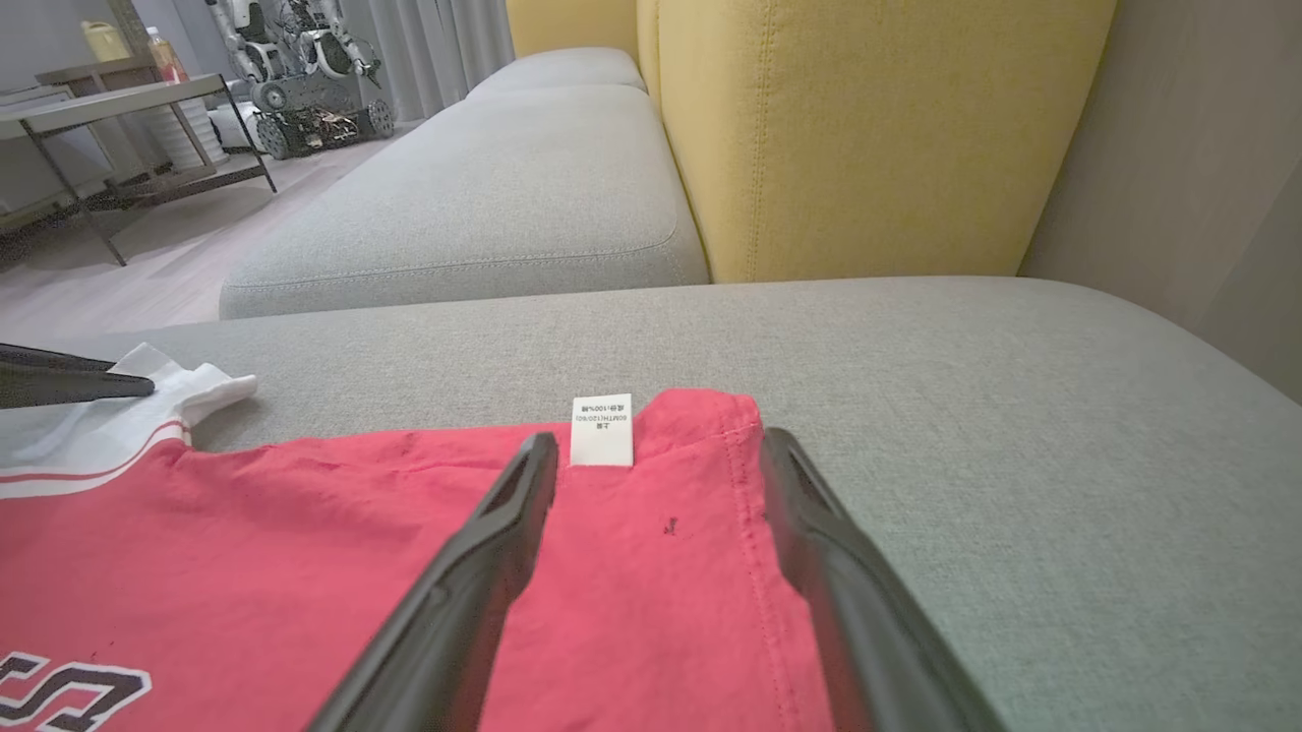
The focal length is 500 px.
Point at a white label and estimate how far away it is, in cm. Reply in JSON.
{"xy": [601, 430], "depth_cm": 21.3}
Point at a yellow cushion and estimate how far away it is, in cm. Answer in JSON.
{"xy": [865, 133], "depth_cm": 40.7}
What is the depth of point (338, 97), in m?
2.68
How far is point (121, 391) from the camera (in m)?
0.26
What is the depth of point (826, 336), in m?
0.30
